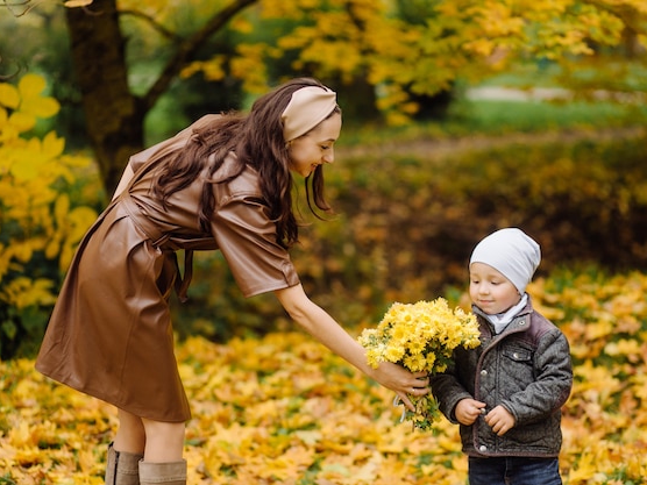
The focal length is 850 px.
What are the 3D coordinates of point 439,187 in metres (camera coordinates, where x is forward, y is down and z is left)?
(9.61, -0.62, -1.32)

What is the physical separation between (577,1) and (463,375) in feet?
9.28

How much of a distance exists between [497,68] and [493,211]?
2.83 meters

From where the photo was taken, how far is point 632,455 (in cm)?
362

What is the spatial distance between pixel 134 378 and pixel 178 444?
0.30 m

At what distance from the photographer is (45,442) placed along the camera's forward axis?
3.76m

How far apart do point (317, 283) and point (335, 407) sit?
350cm

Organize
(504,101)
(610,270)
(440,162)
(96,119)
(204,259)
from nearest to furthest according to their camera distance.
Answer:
1. (96,119)
2. (204,259)
3. (610,270)
4. (440,162)
5. (504,101)

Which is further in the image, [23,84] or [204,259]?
[204,259]

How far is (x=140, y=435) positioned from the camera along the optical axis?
9.81ft

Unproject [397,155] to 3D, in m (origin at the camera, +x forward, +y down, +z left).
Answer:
(10.43, -1.08, -0.91)

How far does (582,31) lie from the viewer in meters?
4.51

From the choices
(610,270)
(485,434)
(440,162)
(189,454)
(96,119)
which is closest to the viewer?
(485,434)

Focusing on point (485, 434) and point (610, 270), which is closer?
point (485, 434)

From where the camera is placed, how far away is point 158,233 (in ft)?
8.93

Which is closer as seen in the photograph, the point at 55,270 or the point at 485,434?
the point at 485,434

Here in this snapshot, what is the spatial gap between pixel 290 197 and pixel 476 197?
7.02 m

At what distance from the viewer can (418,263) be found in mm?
8772

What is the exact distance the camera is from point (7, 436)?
373 centimetres

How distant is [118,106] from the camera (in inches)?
224

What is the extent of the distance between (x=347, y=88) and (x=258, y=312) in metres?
6.81

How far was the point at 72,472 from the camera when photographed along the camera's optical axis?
3514 mm

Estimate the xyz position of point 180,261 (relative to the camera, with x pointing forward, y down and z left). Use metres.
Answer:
(6.62, 0.15, 1.12)
